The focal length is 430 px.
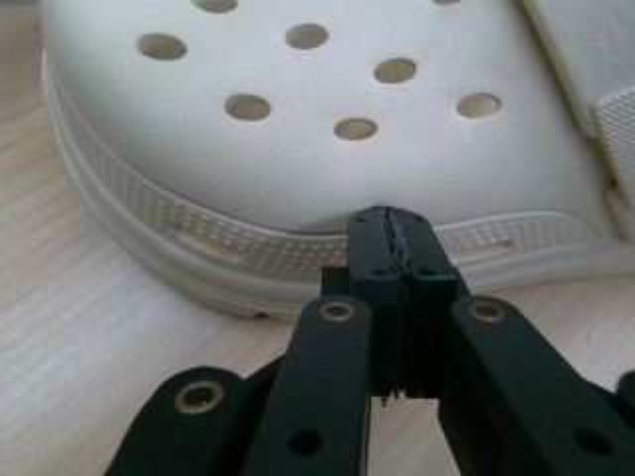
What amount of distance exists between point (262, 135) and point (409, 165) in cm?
4.0

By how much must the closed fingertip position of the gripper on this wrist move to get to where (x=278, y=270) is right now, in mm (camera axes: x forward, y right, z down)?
(11, -27, 7)

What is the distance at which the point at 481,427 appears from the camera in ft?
0.224

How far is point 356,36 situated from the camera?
0.121 m

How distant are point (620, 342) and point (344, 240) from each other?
123 millimetres

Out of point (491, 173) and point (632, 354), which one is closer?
point (491, 173)

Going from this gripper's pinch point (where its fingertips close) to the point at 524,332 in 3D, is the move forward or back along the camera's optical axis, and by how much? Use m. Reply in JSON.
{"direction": "back", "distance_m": 0.044}

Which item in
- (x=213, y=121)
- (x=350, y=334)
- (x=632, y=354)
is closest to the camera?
(x=350, y=334)

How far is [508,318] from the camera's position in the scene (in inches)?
2.77

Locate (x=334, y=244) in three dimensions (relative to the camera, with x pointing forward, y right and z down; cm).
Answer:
(11.6, 0.5, 0.2)

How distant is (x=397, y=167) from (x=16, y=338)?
0.120 m

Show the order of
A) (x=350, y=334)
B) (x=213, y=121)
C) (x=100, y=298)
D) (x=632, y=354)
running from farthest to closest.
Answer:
(x=632, y=354) → (x=100, y=298) → (x=213, y=121) → (x=350, y=334)

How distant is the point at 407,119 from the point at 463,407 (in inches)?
3.00

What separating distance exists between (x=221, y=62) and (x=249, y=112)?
1.5cm

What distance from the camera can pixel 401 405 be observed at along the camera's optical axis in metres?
0.139

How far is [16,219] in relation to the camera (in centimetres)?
14.0

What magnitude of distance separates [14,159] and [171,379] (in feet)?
0.400

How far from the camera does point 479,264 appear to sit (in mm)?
135

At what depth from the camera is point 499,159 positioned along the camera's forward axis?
0.390 ft

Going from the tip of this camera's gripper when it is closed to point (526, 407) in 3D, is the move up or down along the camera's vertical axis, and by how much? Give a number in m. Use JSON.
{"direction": "down", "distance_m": 0.019}

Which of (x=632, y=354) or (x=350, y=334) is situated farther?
(x=632, y=354)

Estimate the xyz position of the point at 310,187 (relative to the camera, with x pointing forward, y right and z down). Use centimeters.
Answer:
(11.4, -0.2, -1.3)

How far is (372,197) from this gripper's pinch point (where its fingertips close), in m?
0.015

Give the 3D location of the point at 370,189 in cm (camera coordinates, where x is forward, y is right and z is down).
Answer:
(11.7, 1.4, -1.3)

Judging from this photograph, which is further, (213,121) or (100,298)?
(100,298)

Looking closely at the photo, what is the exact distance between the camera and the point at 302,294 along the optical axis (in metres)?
0.125

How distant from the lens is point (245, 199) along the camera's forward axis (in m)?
0.110
